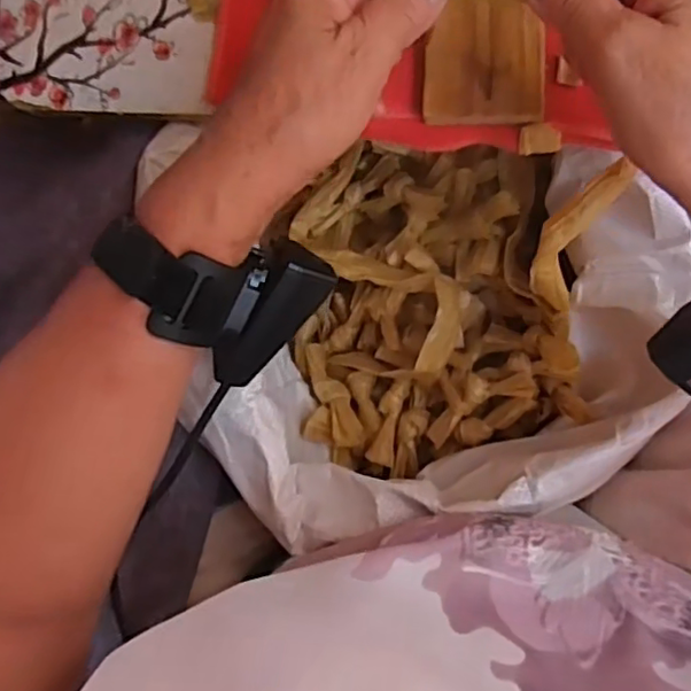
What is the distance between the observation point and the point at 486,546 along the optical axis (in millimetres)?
288

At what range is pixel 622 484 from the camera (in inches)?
15.29

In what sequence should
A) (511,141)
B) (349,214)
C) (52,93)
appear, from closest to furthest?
1. (511,141)
2. (52,93)
3. (349,214)

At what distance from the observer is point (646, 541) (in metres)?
0.37

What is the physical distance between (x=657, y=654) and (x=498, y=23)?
283 millimetres

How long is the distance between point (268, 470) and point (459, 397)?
0.413 feet

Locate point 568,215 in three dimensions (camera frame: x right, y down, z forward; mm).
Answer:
(105, -61, 304)

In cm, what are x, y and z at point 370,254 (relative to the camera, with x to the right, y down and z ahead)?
(2.0, -6.2, 45.6)

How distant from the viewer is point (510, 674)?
24.1cm

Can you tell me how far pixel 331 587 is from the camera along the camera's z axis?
0.849 feet

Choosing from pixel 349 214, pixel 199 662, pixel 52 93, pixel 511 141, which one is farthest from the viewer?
pixel 349 214

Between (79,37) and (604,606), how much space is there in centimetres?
39.9

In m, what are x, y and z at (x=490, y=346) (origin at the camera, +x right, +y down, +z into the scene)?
(0.096, -0.001, 0.434)

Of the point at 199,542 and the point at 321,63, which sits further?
the point at 199,542

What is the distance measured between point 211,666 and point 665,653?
154mm

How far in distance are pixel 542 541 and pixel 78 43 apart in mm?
366

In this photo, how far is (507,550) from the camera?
290 millimetres

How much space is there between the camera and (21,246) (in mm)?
425

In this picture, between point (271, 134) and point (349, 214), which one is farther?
point (349, 214)

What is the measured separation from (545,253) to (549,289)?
1.27 inches

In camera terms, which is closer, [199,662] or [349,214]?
[199,662]

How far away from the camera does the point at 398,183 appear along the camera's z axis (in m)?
0.45

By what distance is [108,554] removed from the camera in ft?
1.00
